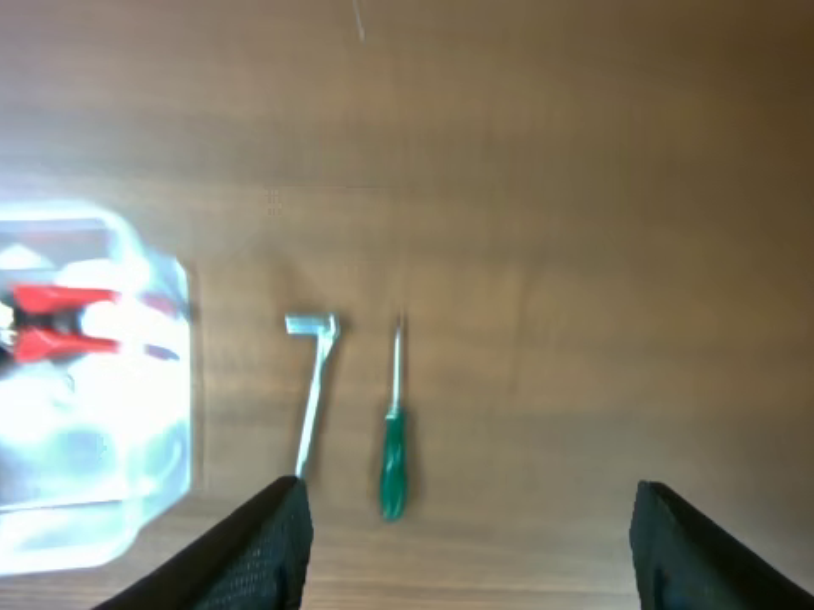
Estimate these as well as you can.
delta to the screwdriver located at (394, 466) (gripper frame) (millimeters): 51 to the left / 178 down / 214 forward
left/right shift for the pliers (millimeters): 300 to the left
